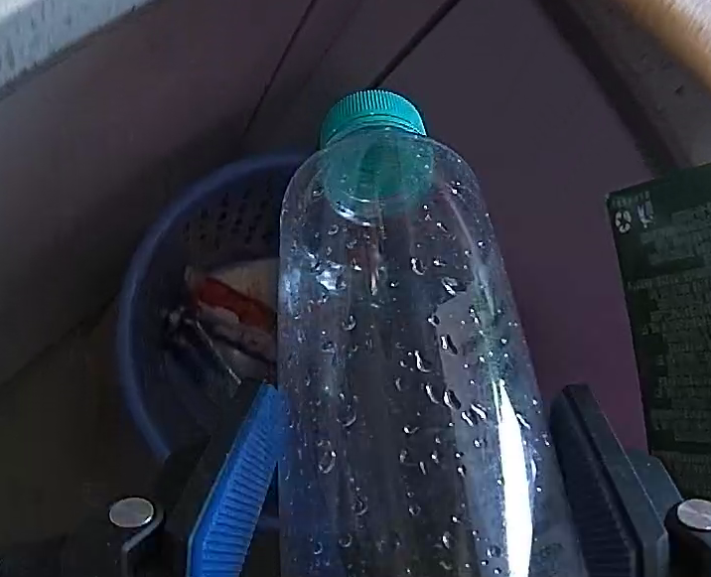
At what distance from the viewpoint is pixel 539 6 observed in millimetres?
254

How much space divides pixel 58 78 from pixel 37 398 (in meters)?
0.44

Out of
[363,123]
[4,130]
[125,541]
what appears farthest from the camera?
[4,130]

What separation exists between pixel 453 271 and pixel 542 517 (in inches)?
1.92

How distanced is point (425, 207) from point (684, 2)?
12.5 centimetres

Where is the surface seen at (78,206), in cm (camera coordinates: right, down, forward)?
(-15.3, -4.3, 31.2)

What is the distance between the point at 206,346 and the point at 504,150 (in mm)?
310

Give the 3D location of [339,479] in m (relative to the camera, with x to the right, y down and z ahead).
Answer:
(-0.003, 0.032, 0.099)

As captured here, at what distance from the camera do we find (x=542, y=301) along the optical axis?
1.337 ft

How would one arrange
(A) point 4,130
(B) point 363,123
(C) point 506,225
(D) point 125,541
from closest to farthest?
(D) point 125,541, (B) point 363,123, (A) point 4,130, (C) point 506,225

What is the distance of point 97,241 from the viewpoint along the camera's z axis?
15.87 inches

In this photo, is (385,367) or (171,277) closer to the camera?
(385,367)

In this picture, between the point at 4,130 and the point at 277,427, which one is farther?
the point at 4,130

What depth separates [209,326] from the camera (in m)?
0.51

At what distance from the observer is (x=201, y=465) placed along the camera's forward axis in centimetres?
9.0

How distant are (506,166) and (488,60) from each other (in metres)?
0.07

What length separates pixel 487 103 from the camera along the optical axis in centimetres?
32.6

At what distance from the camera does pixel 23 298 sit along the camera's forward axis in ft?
1.23

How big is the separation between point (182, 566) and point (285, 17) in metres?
0.27

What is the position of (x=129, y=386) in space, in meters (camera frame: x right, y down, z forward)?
(-0.134, 0.059, 0.344)

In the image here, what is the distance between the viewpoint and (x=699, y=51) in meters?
0.17

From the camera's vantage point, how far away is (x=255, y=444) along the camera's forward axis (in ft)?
0.33

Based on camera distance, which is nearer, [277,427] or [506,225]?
[277,427]
